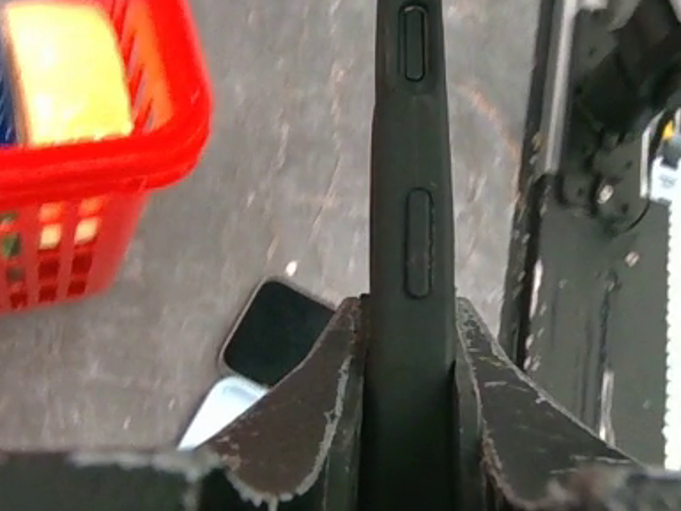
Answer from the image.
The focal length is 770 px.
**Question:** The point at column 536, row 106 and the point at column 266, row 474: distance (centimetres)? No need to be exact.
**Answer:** Straight line: 58 cm.

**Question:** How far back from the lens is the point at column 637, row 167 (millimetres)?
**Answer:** Roughly 594 mm.

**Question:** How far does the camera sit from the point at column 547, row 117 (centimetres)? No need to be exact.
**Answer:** It's 60 cm away.

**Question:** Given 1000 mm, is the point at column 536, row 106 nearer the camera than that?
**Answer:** yes

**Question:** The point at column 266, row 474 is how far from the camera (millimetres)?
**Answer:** Depth: 72 mm.

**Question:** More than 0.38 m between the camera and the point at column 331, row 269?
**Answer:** yes

